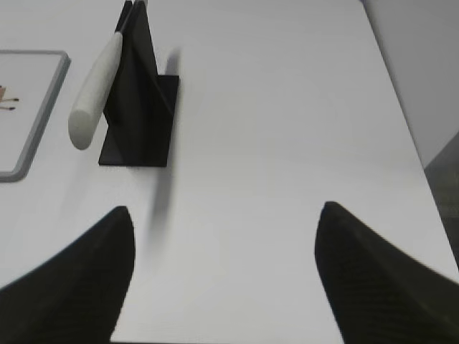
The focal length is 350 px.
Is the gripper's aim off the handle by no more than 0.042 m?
Nope.

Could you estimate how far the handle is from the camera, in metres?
0.275

